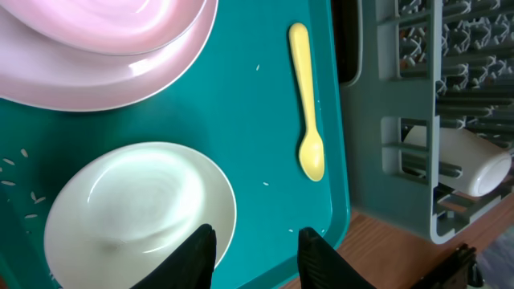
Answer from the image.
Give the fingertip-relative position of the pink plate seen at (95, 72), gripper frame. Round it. left by 0.11 metres, up by 0.04 metres, forward by 0.12 metres
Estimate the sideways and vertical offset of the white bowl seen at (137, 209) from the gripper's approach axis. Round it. left by 0.10 metres, down by 0.07 metres
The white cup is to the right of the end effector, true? yes
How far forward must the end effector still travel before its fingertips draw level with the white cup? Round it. about 0.16 metres
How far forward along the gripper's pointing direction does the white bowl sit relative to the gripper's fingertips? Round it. about 0.10 metres
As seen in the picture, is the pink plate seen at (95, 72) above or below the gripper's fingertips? above
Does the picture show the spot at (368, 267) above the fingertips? no
